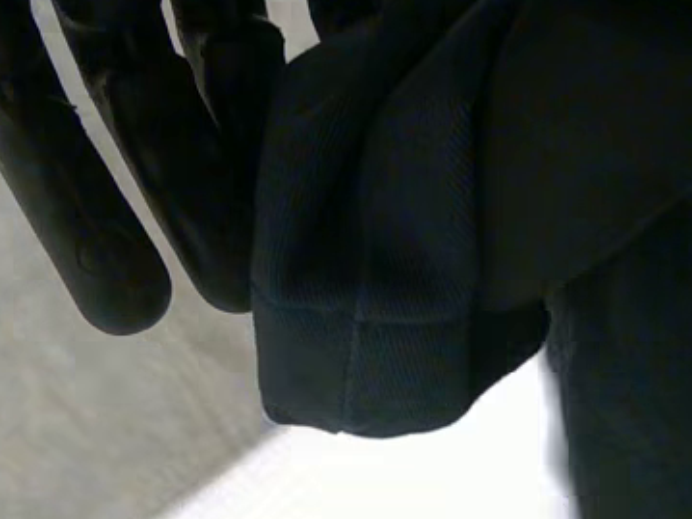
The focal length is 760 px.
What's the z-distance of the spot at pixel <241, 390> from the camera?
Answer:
707 mm
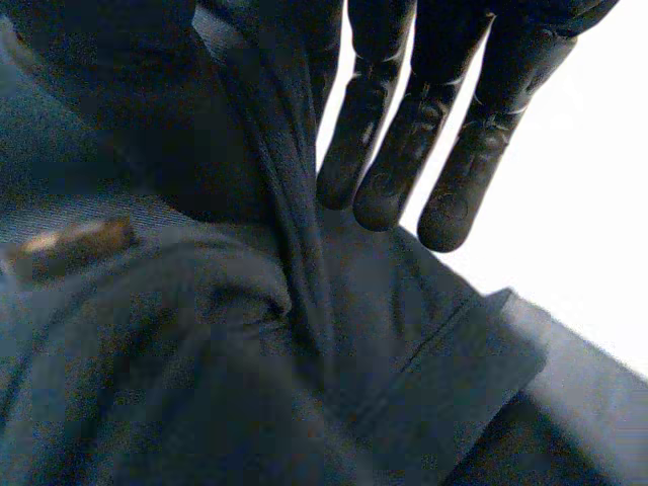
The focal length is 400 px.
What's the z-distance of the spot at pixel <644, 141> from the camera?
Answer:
481 mm
